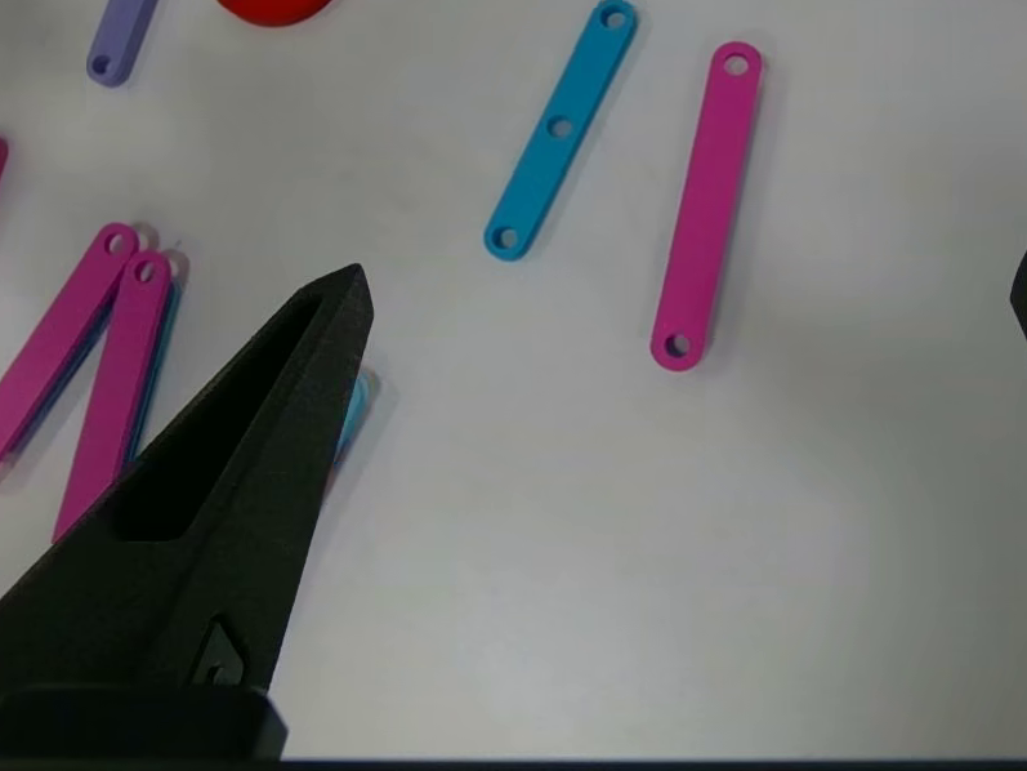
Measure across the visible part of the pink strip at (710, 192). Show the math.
Real span ~ 13.3 cm
Endpoints: (673, 369), (743, 42)
Apparent span = sqrt((743 - 673)**2 + (369 - 42)**2) = 334 px
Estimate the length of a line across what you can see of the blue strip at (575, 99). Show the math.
Real span ~ 11.9 cm
Endpoints: (499, 256), (624, 1)
Apparent span = sqrt((624 - 499)**2 + (256 - 1)**2) = 284 px
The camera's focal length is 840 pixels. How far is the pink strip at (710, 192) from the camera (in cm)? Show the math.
Depth = focal length * real span / apparent span = 840 * 13.3 / 334 = 33.4 cm
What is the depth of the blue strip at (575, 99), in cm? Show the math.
Depth = focal length * real span / apparent span = 840 * 11.9 / 284 = 35.2 cm
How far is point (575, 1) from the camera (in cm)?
35.9
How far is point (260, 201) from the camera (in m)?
0.36
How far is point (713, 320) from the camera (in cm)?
32.6
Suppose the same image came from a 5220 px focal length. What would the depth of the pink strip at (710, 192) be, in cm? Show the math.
Depth = focal length * real span / apparent span = 5220 * 13.3 / 334 = 207.9 cm
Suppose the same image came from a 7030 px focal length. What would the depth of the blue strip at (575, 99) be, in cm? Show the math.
Depth = focal length * real span / apparent span = 7030 * 11.9 / 284 = 294.6 cm
